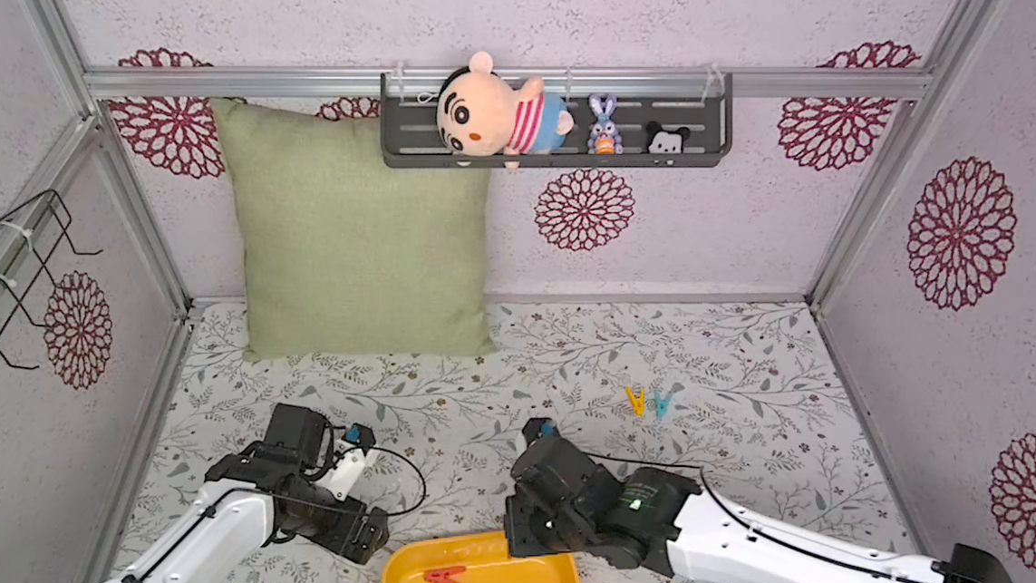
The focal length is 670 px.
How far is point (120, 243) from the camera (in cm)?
110.6
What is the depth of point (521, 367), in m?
1.144
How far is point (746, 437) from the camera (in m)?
1.058
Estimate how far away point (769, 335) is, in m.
1.197
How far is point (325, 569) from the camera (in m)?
0.918
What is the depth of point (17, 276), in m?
0.796
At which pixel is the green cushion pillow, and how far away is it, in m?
(408, 242), 1.001 m
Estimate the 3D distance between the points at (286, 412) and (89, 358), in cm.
46.7
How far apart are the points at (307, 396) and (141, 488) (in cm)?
27.9
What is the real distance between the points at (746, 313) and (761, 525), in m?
0.798
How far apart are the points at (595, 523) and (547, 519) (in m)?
0.088
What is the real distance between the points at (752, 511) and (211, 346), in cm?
94.5
